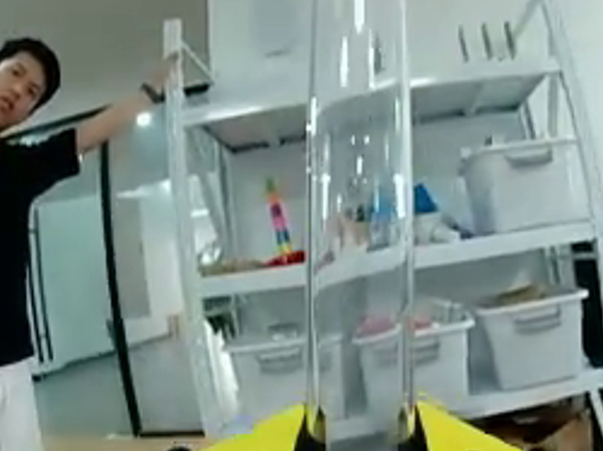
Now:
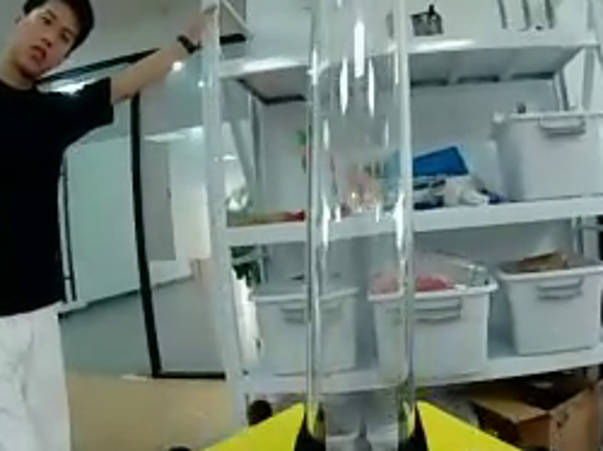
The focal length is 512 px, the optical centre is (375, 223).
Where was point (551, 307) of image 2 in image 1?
[530, 339]
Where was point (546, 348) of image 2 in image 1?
[528, 381]
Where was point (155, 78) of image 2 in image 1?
[121, 128]
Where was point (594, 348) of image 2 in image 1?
[577, 377]
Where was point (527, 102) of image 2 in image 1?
[493, 134]
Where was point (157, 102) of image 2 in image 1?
[125, 155]
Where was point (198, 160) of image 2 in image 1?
[169, 215]
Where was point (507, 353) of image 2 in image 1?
[489, 389]
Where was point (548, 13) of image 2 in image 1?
[509, 43]
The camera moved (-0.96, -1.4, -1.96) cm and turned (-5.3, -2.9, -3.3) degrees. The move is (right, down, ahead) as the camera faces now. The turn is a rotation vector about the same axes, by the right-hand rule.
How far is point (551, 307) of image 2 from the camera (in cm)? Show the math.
In image 1: (530, 339)
Lens distortion: too large to triangulate
Depth by eye ≈ 126.8 cm
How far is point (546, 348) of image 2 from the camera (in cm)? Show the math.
In image 1: (528, 381)
Lens distortion: too large to triangulate
Depth by eye ≈ 129.1 cm
